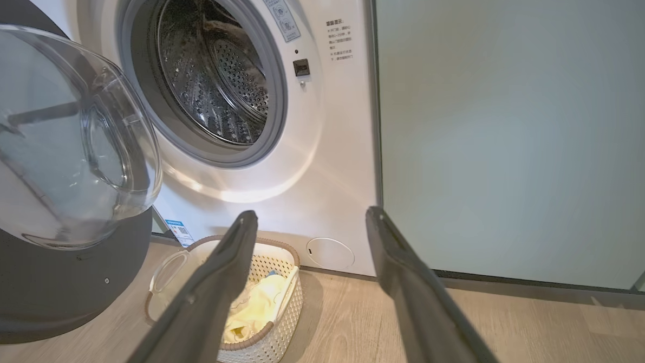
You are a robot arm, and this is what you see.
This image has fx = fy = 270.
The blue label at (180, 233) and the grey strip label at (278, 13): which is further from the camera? The blue label
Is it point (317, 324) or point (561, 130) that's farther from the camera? Point (317, 324)
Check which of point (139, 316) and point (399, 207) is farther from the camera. Point (139, 316)
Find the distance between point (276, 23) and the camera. 0.355 meters
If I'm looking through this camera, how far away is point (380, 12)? 0.304 meters
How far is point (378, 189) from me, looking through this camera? 0.454 meters
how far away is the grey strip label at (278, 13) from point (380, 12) 0.135 meters
